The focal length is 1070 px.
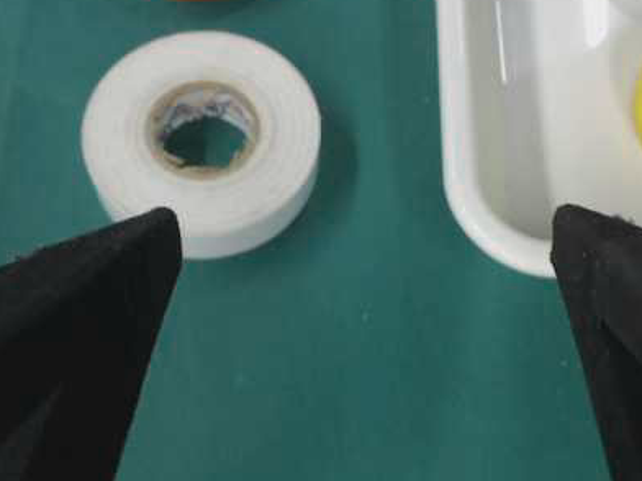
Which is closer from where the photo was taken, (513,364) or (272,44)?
(513,364)

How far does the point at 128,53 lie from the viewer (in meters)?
0.373

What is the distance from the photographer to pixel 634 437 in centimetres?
12.2

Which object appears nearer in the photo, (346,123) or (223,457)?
(223,457)

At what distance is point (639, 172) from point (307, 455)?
0.148 meters

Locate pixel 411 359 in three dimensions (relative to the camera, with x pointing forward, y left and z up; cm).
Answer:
(32.9, -2.8, -3.7)

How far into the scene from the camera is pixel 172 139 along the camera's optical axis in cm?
35.7

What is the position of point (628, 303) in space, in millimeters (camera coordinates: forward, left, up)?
(117, -34, -7)

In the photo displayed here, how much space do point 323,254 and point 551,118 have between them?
0.312 feet

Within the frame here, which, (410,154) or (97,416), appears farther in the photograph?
(410,154)

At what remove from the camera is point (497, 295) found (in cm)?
33.8

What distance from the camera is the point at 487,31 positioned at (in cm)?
37.6

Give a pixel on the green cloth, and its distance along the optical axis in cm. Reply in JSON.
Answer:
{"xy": [356, 449], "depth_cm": 31.7}

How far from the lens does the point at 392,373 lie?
0.327 m

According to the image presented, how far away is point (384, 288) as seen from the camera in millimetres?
338

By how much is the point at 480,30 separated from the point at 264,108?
8.1cm

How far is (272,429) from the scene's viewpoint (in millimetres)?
319
